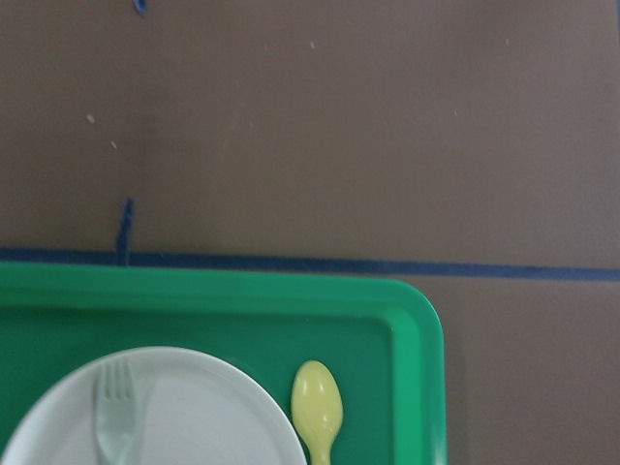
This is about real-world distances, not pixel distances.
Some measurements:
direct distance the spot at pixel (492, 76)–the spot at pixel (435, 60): 1.9 inches
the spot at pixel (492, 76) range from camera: 14.3 inches
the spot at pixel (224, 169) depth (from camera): 12.8 inches
